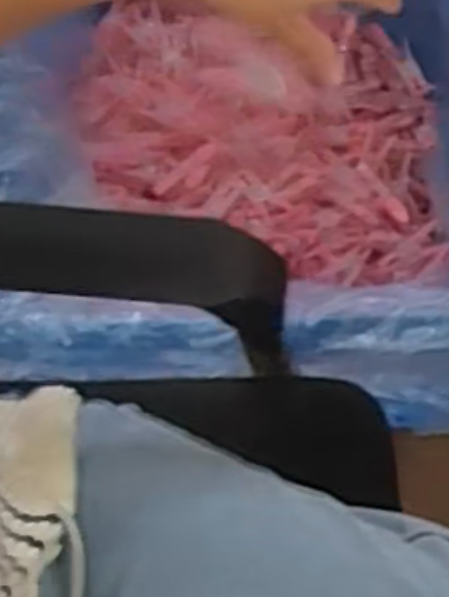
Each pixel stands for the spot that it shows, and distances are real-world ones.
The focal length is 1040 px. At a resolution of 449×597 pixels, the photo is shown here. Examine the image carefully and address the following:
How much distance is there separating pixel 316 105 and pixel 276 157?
90 mm

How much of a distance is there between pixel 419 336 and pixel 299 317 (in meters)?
0.088

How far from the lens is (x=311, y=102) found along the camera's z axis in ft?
3.669

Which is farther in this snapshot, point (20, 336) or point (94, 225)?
point (20, 336)

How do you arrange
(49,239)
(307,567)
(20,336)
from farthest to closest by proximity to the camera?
(20,336), (49,239), (307,567)

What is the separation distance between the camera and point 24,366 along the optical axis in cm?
77.3

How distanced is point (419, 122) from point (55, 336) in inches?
22.13

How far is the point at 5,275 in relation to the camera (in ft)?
1.796

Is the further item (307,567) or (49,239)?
(49,239)

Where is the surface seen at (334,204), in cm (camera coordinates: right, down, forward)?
(11.6, -10.0, 108.5)

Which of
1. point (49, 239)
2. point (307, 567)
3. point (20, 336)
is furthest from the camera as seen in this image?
point (20, 336)

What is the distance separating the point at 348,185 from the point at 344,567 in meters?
0.672

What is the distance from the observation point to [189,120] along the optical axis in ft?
3.631

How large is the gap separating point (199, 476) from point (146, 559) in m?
0.053

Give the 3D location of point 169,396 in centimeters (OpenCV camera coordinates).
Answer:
(-3.6, 6.4, 70.0)

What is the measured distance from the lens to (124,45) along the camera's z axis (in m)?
1.173

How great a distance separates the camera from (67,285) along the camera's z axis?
0.547m

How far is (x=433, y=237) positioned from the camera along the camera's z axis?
110.4 centimetres

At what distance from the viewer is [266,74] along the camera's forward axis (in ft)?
3.686

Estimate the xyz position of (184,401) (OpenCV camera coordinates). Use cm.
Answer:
(-2.6, 6.7, 69.6)

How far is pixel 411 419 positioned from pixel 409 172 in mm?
351

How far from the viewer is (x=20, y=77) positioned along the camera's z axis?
88.8cm
